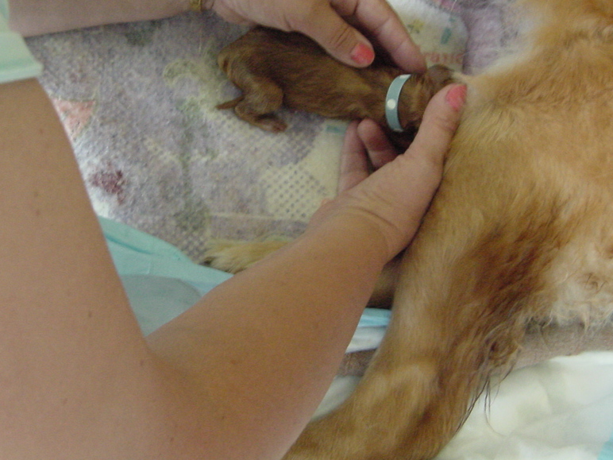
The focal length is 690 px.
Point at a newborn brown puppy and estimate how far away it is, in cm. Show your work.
Position in the image: (319, 83)
Endpoints: (218, 64), (428, 98)
Size in the image = sqrt((428 - 218)^2 + (98 - 64)^2) = 213 px
True size: about 16.0 cm
Depth = focal length * true size / size in the image = 690 * 16.0 / 213 = 51.8 cm
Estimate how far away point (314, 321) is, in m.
0.346
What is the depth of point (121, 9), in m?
0.509
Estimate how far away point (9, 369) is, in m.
0.249
